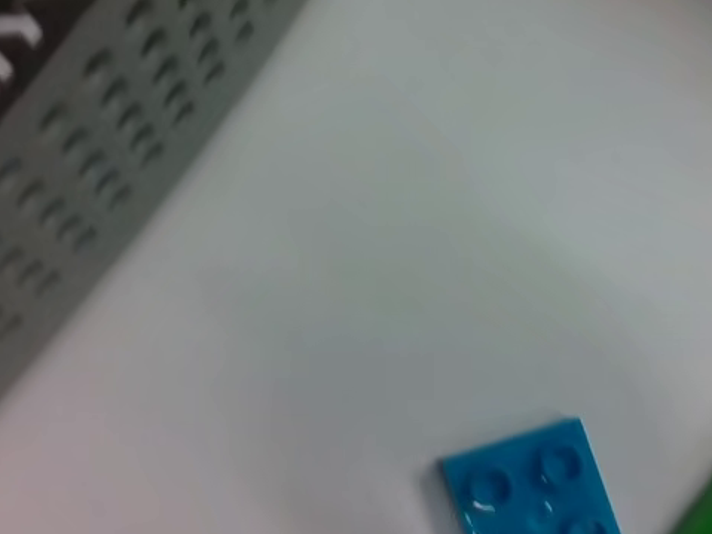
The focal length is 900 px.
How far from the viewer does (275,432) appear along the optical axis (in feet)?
0.654

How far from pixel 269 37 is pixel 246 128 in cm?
2.5

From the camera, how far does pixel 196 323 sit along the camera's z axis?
0.202m

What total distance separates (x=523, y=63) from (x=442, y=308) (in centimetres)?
6.3

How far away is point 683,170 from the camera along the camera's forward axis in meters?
0.214

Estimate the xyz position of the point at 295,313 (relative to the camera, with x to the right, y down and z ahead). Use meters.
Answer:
(-0.014, 0.010, 0.204)

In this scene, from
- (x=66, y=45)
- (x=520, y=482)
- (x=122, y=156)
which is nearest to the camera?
(x=66, y=45)

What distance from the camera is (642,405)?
0.204 metres

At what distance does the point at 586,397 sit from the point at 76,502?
0.113m

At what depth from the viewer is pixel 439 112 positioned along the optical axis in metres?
0.214

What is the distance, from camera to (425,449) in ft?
0.657

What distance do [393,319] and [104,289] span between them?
0.211 ft

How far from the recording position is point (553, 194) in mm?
211

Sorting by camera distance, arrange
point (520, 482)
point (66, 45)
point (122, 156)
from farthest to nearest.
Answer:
point (520, 482), point (122, 156), point (66, 45)

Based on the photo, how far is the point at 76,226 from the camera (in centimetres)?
15.9

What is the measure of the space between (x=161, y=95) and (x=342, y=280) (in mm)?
67

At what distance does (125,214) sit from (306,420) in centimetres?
6.0

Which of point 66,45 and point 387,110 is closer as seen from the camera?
point 66,45

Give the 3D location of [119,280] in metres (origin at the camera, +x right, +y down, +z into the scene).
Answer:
(-0.053, 0.003, 0.203)

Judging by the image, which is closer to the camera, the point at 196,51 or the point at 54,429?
the point at 196,51

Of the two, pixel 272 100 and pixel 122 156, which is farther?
pixel 272 100

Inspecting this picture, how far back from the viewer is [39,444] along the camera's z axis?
0.644 ft

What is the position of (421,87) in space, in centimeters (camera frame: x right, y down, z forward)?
(1.6, -4.3, 21.4)
